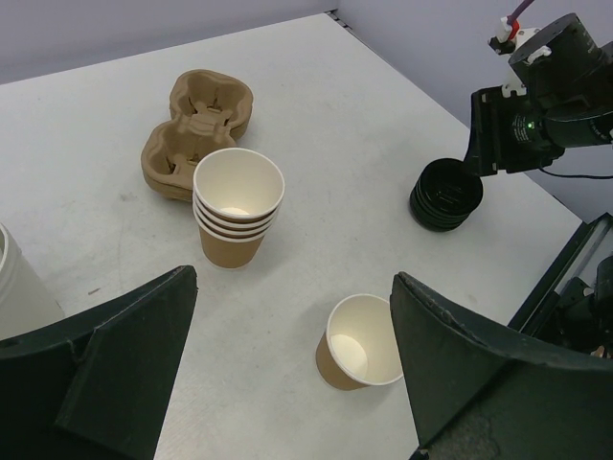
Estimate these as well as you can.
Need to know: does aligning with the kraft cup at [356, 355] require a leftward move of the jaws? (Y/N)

N

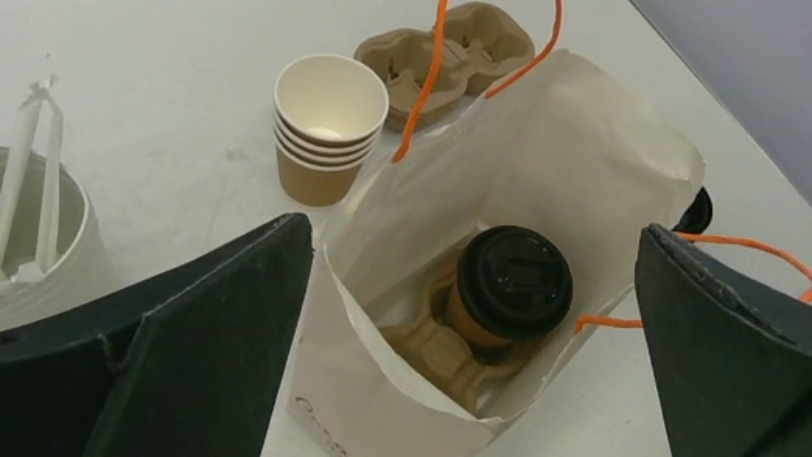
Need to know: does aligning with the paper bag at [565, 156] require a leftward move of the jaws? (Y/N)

N

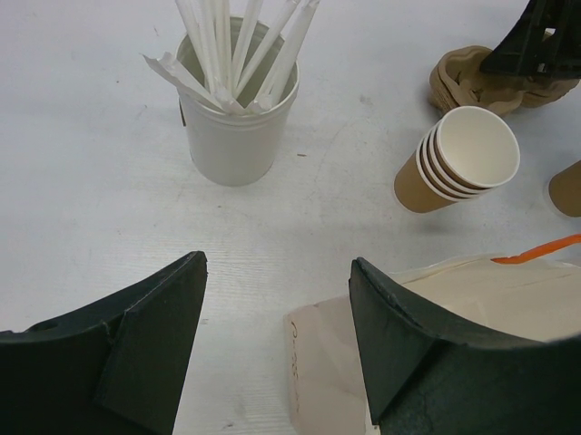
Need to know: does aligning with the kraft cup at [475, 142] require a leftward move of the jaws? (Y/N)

N

